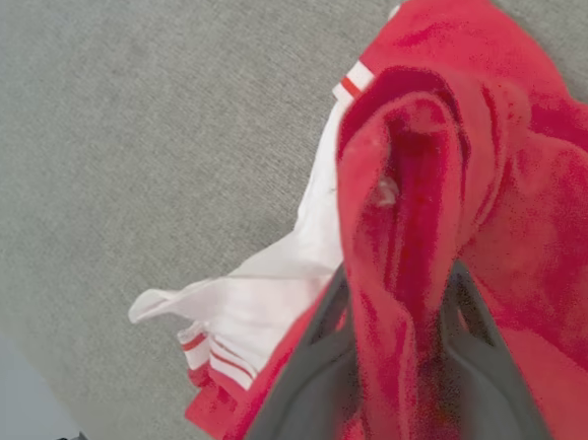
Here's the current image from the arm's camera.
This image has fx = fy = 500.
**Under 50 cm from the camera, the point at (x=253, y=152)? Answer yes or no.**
yes

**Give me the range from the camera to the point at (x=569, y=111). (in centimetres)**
15.0 cm

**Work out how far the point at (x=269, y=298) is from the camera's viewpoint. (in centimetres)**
16.4 cm

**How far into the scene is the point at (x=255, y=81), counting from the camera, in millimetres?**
241 mm

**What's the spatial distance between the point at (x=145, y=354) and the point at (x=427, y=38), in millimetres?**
192 mm

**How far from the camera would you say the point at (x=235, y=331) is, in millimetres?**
169 mm

